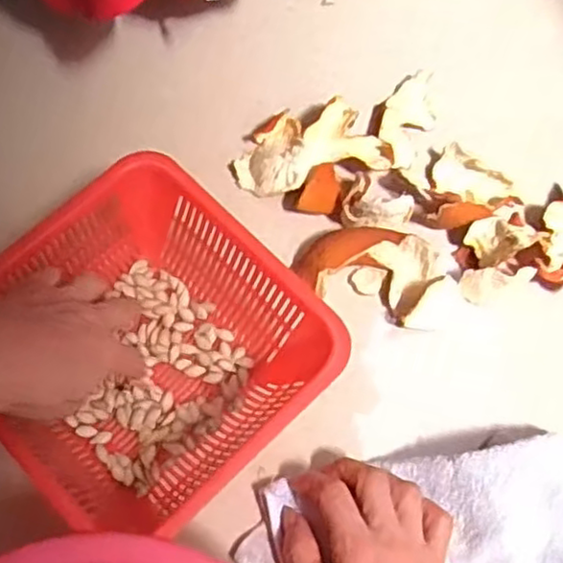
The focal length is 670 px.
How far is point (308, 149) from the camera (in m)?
0.49
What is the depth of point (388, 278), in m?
0.46
